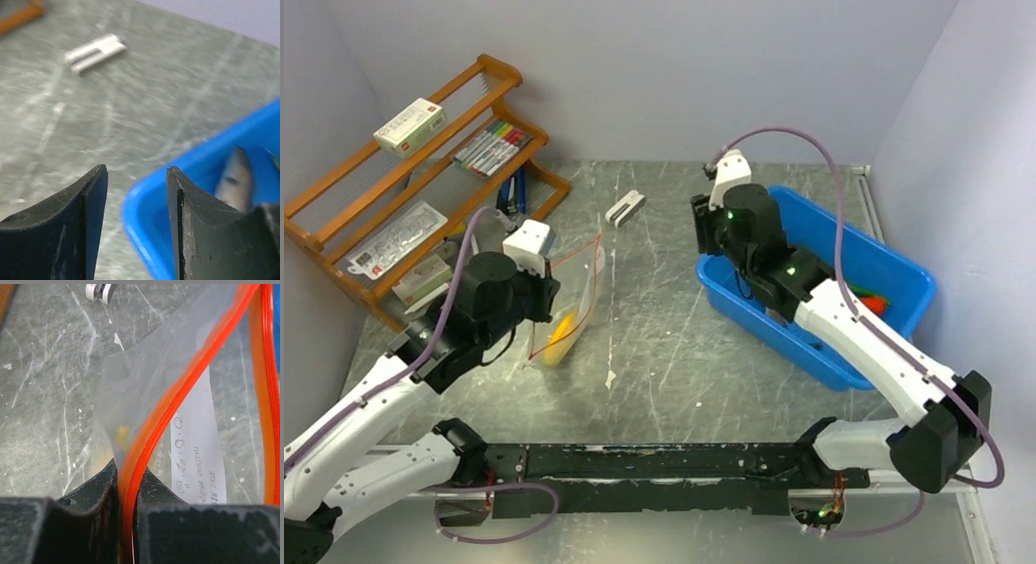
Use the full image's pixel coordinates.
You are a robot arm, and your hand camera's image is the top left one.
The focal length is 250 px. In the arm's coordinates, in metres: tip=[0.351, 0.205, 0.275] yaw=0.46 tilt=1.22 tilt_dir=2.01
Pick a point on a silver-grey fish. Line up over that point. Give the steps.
Silver-grey fish: pixel (235, 180)
Going straight down, the gripper lands at: (132, 198)
Error right in the picture ≈ 0.154 m
Error up in the picture ≈ 0.038 m
Picture right, in the arm's axes = (cos(yaw), sin(yaw)) = (cos(0.46), sin(0.46)) = (0.896, 0.444)
Picture up, in the arm's axes = (-sin(yaw), cos(yaw)) = (-0.444, 0.896)
Move = error right × picture right + error up × picture up = 0.154 × (0.896, 0.444) + 0.038 × (-0.444, 0.896) = (0.121, 0.102) m
New position = tip + move = (0.351, 0.205) + (0.121, 0.102) = (0.472, 0.307) m
Length of the move = √(0.121² + 0.102²) = 0.158 m
Lined up before the move (within 0.02 m)? 0.158 ≥ 0.02, so no
